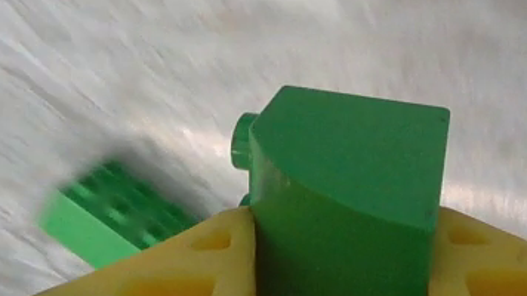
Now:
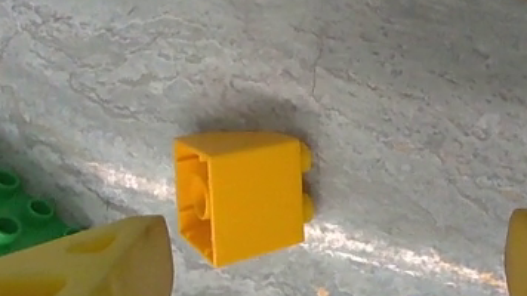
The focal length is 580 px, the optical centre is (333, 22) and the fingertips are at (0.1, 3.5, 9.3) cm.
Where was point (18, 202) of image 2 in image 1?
[155, 206]
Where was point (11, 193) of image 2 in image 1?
[149, 200]
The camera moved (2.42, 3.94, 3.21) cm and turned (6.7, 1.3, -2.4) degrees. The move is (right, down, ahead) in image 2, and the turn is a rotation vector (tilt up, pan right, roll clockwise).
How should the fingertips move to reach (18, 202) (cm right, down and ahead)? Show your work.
In image 1: (155, 206)
Lens distortion: small
With the camera's turn undone = (155, 206) rotated by (-6.7, -1.3, 2.4) degrees = (123, 277)
Disparity in x = 123 - 18 = 105 px
Pixels from centre = 123 - 333 = -210 px
Depth = (focal length * move right - pixels from centre * move ahead) / disparity = (580 * 2.42 - (-210) * 3.21) / 105 = (1403.6 - (-674.1)) / 105 = 2077.7 / 105 = 19.8 cm
Right of the camera = (x - centre x) * depth / focal length = (18 - 333) * 19.8 / 580 = -10.8 cm
Down from the camera = (y - centre y) * depth / focal length = (202 - 22) * 19.8 / 580 = 6.1 cm
From the fingertips = (right, down, depth) - fingertips = (-10.8, 6.1, 19.8) - (0.1, 3.5, 9.3) = (-10.9, 2.6, 10.5) cm
Between the fingers? no
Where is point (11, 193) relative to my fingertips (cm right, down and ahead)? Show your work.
In image 1: (149, 200)
Lens distortion: small
With the camera's turn undone = (149, 200) rotated by (-6.7, -1.3, 2.4) degrees = (117, 270)
Disparity in x = 117 - 11 = 106 px
Pixels from centre = 117 - 333 = -216 px
Depth = (focal length * move right - pixels from centre * move ahead) / disparity = (580 * 2.42 - (-216) * 3.21) / 106 = (1403.6 - (-693.36)) / 106 = 2096.96 / 106 = 19.8 cm
Right of the camera: about -11.2 cm
Down from the camera: about 5.9 cm
From the fingertips = (right, down, depth) - fingertips = (-11.2, 5.9, 19.8) - (0.1, 3.5, 9.3) = (-11.3, 2.4, 10.5) cm
Between the fingers? no
